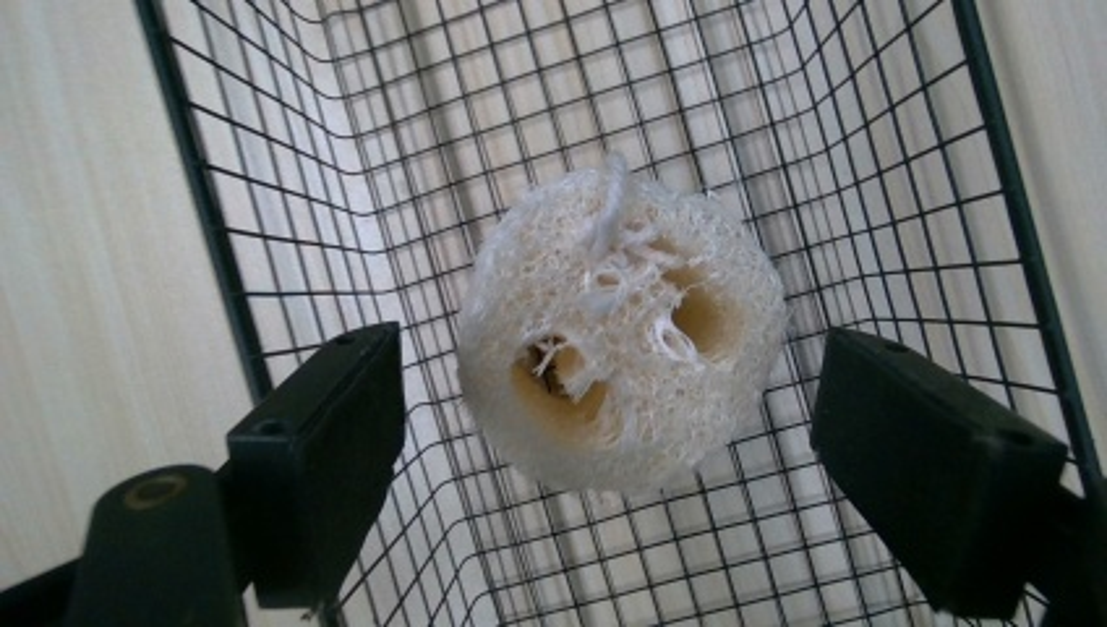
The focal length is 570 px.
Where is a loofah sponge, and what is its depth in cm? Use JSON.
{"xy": [620, 320], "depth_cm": 10.3}
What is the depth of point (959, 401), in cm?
7.0
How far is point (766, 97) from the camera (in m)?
0.177
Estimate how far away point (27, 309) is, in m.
0.201
